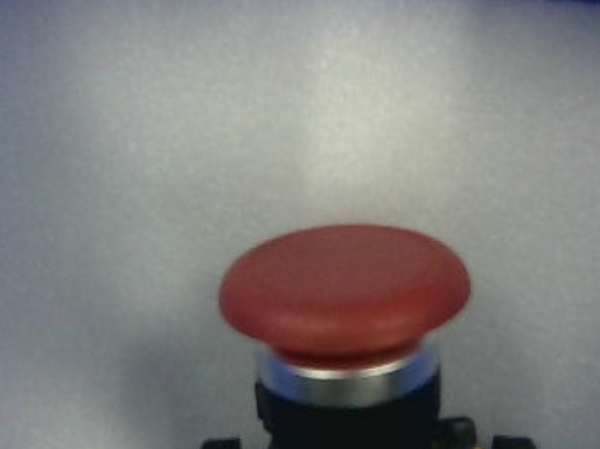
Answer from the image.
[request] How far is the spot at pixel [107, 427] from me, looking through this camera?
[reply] 17.1cm from the camera.
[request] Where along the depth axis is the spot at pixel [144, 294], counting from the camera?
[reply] The depth is 16.4cm.
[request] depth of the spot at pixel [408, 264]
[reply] Close to 14.3cm.
